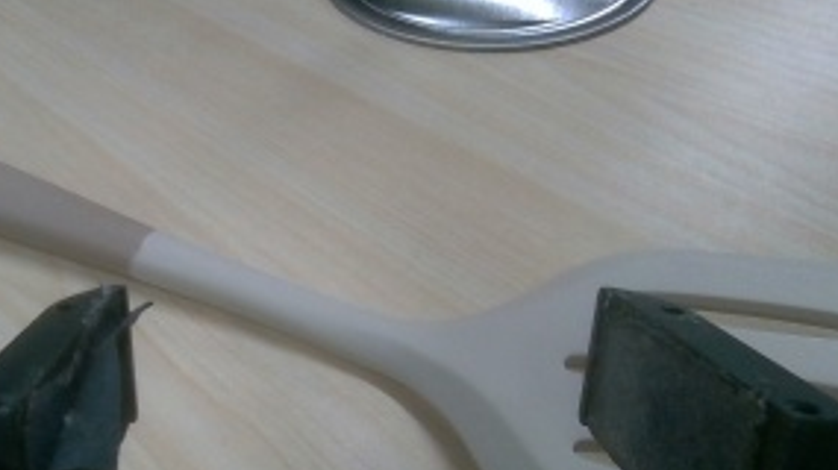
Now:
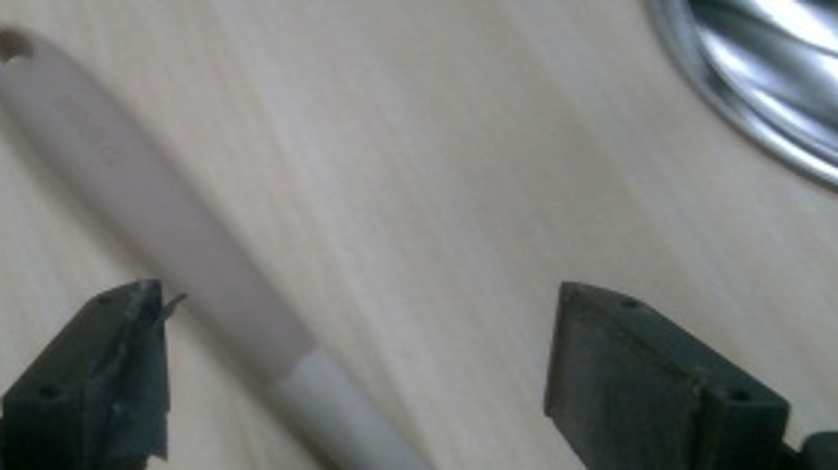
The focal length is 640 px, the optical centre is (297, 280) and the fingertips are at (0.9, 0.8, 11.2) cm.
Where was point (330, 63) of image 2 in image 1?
[129, 99]
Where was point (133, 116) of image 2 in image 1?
out of view
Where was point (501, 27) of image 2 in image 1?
[243, 46]
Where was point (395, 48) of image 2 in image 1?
[172, 78]
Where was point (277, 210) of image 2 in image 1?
[115, 185]
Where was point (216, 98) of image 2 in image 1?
[51, 141]
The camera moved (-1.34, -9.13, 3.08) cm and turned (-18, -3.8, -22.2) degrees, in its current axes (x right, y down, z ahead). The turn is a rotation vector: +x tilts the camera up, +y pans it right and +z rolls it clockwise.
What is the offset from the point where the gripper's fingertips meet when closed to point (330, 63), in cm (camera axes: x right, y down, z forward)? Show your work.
Match in image 1: (129, 99)
Lens distortion: small
Corrected for the turn = (129, 99) rotated by (18, 3.8, 22.2) degrees = (284, -193)
Parallax in y = -193 - 63 = -256 px
Pixels from centre = -193 - 280 = -473 px
Depth = (focal length * move down - pixels from centre * move ahead) / parallax = (640 * (-9.13) - (-473) * 3.08) / (-256) = (-5843.2 - (-1456.84)) / (-256) = -4386.36 / (-256) = 17.1 cm
Right of the camera = (x - centre x) * depth / focal length = (330 - 297) * 17.1 / 640 = 0.9 cm
Down from the camera = (y - centre y) * depth / focal length = (63 - 280) * 17.1 / 640 = -5.8 cm
From the fingertips = (right, down, depth) - fingertips = (0.9, -5.8, 17.1) - (0.9, 0.8, 11.2) = (0.0, -6.6, 5.9) cm
Between the fingers? no
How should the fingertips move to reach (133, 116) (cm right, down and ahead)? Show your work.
Match in image 1: out of view, so can't triangulate
Depth by eye ≈ 16.2 cm
Right of the camera = (x - centre x) * depth / focal length = (133 - 297) * 16.2 / 640 = -4.2 cm
Down from the camera = (y - centre y) * depth / focal length = (116 - 280) * 16.2 / 640 = -4.2 cm
From the fingertips = (right, down, depth) - fingertips = (-4.2, -4.2, 16.2) - (0.9, 0.8, 11.2) = (-5.1, -5.0, 5.0) cm
Between the fingers? no
